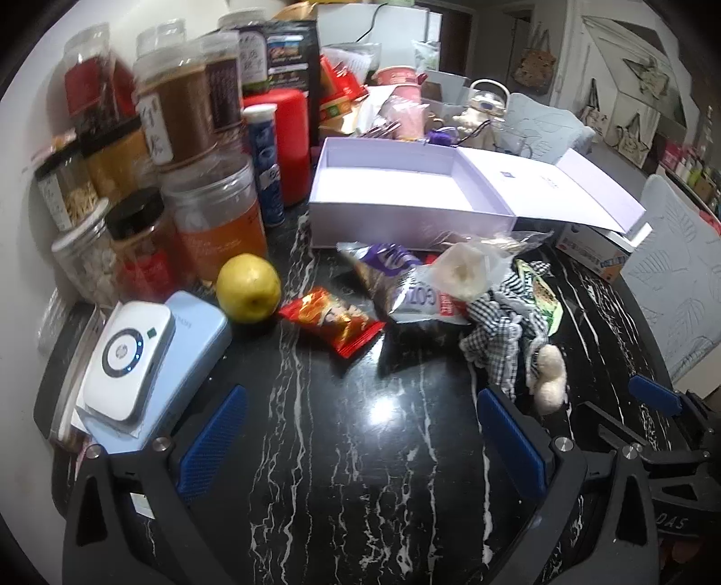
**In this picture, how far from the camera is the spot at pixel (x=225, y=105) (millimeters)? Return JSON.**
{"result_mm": 184}

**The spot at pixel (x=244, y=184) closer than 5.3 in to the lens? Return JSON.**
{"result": false}

